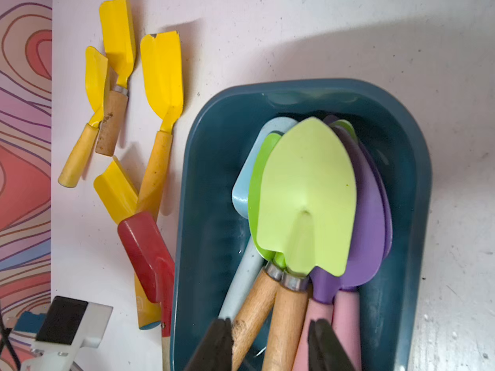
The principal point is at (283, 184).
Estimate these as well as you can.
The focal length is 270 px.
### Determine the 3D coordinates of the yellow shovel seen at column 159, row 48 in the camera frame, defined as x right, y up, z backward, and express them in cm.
[-12.9, 14.1, -29.6]

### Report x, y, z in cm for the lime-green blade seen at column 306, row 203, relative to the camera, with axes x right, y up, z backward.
[2.2, -1.3, -18.5]

